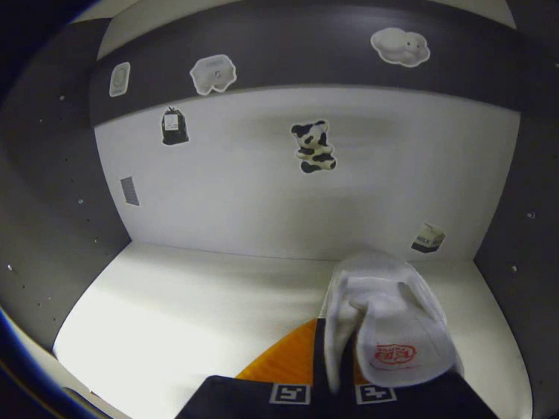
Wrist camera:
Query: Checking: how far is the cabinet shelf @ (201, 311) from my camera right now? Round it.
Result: Somewhere near 21 centimetres.
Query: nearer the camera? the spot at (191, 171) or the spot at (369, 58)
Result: The spot at (369, 58) is in front.
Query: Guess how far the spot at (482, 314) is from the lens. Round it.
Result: About 15 centimetres from the camera.
